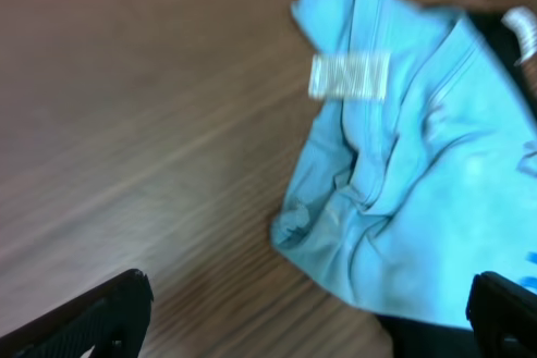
> The small white tag near <348, 75> is how far from the camera?
[A] 20.6 cm
[B] 39.5 cm
A
> Whats the length of the small white tag near <348, 75>
[A] 4.6 cm
[B] 7.4 cm
A
